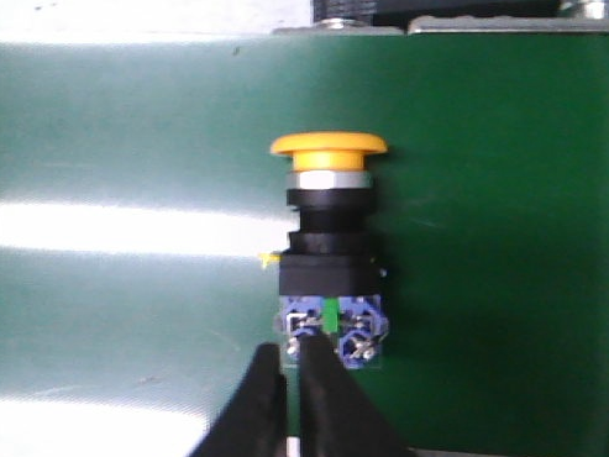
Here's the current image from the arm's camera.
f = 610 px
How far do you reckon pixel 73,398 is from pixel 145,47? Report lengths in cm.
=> 13.4 cm
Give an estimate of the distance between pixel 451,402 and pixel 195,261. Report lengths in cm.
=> 10.5 cm
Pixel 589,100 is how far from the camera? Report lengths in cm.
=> 21.9 cm
